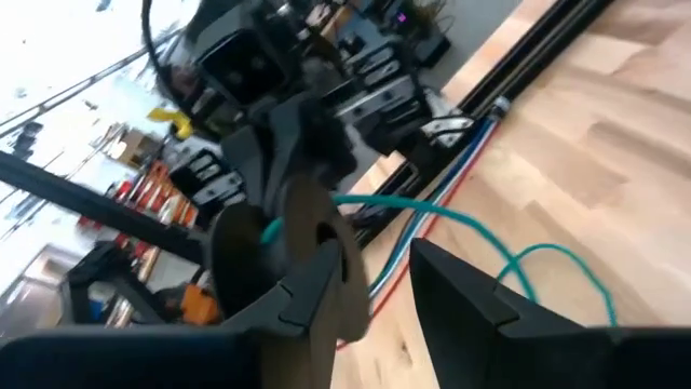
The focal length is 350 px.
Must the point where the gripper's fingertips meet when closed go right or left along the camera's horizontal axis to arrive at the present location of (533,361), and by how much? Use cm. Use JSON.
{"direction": "right", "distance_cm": 1.7}

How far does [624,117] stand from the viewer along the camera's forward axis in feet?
1.210

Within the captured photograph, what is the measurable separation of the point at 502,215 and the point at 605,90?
18.7cm

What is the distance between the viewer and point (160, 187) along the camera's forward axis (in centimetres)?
424.4

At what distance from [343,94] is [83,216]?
0.479 m

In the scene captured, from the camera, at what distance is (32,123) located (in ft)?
12.287

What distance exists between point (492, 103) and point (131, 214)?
56.8 centimetres

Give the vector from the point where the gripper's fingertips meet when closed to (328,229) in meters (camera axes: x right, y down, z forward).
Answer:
(-0.018, 0.000, 0.061)

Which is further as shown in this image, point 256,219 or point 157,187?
point 157,187

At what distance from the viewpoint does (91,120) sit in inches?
163.17

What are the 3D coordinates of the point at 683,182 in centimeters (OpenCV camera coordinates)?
(29.6, -0.8, 29.9)

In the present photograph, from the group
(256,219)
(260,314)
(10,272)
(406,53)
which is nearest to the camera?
(260,314)

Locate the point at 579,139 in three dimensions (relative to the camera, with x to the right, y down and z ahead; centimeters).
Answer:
(27.4, -6.0, 39.9)

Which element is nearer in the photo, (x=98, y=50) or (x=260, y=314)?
(x=260, y=314)

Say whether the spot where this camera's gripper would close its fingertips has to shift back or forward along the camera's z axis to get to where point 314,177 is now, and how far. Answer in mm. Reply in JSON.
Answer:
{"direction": "forward", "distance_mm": 93}

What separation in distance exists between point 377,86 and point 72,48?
5126mm

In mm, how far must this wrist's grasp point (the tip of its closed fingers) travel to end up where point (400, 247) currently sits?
443

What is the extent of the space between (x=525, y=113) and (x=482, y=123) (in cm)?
6.0

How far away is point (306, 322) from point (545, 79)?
0.549 meters

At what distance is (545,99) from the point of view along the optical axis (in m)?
0.467

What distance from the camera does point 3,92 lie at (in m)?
3.330

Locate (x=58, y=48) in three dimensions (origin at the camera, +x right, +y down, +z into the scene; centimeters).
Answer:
(-314.5, -158.2, 379.1)

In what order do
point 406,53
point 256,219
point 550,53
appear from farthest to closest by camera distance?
1. point 550,53
2. point 406,53
3. point 256,219

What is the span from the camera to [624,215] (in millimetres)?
322

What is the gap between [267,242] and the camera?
148 millimetres

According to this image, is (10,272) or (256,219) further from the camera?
(10,272)

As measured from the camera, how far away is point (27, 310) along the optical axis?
151.22 inches
